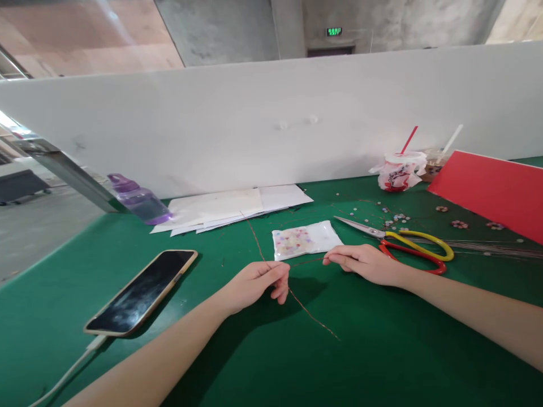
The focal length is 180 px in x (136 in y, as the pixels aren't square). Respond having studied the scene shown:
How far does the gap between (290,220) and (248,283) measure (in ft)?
0.745

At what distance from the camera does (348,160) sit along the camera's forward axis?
540mm

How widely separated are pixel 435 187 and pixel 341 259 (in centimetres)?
43.0

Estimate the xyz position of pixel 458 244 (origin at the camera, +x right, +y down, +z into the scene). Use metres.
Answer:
(0.348, 0.101, 0.272)

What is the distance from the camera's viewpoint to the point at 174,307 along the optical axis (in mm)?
307

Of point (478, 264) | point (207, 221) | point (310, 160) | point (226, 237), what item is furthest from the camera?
point (310, 160)

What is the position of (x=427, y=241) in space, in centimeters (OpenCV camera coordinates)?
(30.1, 9.8, 29.3)

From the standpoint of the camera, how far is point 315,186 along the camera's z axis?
1.921 feet

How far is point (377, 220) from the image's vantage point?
0.379 meters

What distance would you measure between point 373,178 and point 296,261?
47.6cm

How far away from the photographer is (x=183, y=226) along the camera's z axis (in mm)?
507

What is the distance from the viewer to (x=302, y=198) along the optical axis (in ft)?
1.701

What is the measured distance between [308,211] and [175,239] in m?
0.331

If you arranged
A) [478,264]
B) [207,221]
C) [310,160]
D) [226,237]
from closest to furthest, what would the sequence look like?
[478,264], [226,237], [207,221], [310,160]

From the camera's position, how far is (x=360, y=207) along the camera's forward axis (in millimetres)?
437

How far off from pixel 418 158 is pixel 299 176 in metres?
0.348

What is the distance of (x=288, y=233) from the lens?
399 millimetres

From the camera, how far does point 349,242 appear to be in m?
0.343

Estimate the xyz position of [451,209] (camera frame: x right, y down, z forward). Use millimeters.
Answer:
(439, 21, 361)

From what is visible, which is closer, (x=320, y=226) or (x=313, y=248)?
(x=313, y=248)

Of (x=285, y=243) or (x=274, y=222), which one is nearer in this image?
(x=285, y=243)

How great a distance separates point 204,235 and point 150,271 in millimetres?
127

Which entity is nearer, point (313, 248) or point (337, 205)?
point (313, 248)
